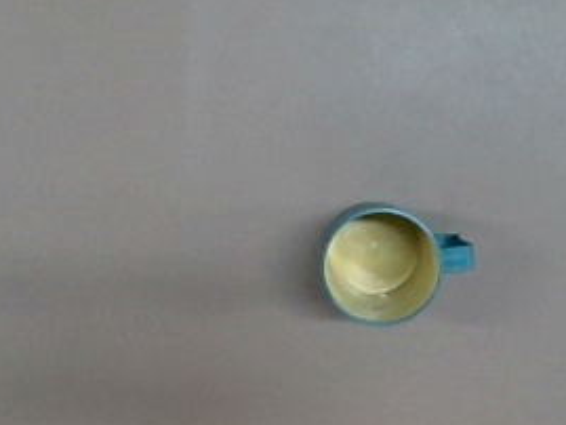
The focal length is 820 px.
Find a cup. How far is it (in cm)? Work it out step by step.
Position in the image: (388, 261)
Endpoints: (326, 238), (436, 291)
Size in pixels = √((436 - 326)² + (291 - 238)²) = 122 px
True size ≈ 9.8 cm
Distance = focal length · true size / size in pixels = 820 · 9.8 / 122 = 65.9 cm
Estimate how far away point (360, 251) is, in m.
0.643
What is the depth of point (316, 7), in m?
0.608
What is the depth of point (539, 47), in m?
0.606
